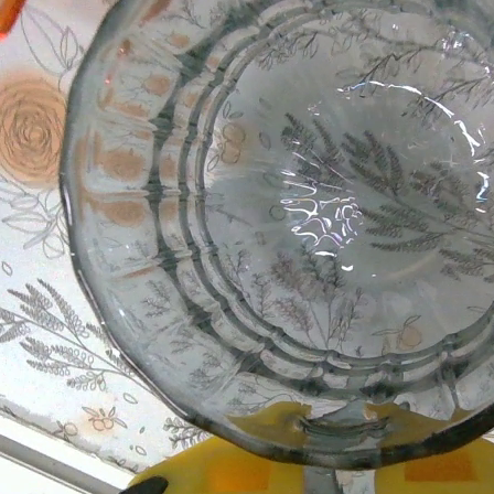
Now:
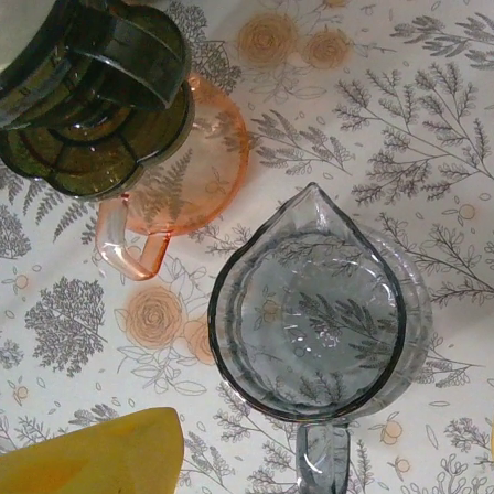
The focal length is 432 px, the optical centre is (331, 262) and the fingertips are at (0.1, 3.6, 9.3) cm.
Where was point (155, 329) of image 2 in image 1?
[37, 154]
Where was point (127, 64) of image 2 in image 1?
out of view
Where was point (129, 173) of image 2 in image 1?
out of view
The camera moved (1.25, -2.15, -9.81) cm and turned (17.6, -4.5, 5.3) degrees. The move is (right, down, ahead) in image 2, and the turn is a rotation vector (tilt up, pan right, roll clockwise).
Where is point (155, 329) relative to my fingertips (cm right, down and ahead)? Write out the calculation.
Match in image 1: (37, 154)
Lens distortion: small
Corrected for the turn = (37, 154) rotated by (-17.6, 4.5, -5.3) degrees = (87, 315)
Disparity in x = 87 - 155 = -68 px
Pixels from centre = 87 - 331 = -244 px
Depth = (focal length * move right - pixels from centre * move ahead) / disparity = (432 * 1.25 - (-244) * (-9.81)) / (-68) = (540 - 2393.64) / (-68) = -1853.64 / (-68) = 27.3 cm
Right of the camera = (x - centre x) * depth / focal length = (155 - 331) * 27.3 / 432 = -11.1 cm
Down from the camera = (y - centre y) * depth / focal length = (329 - 262) * 27.3 / 432 = 4.2 cm
Offset = (right, down, depth) - fingertips = (-11.1, 4.2, 27.3) - (0.1, 3.6, 9.3) = (-11.2, 0.6, 18.0) cm
If I closed now, would that point be between the fingertips? no
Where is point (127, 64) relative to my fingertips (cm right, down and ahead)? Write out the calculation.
Match in image 1: out of view, so can't triangulate
Depth ≈ 12.1 cm
Right of the camera = (x - centre x) * depth / focal length = (127 - 331) * 12.1 / 432 = -5.7 cm
Down from the camera = (y - centre y) * depth / focal length = (64 - 262) * 12.1 / 432 = -5.5 cm
Offset = (right, down, depth) - fingertips = (-5.7, -5.5, 12.1) - (0.1, 3.6, 9.3) = (-5.8, -9.1, 2.8) cm
If I closed now, would that point be between the fingertips? no
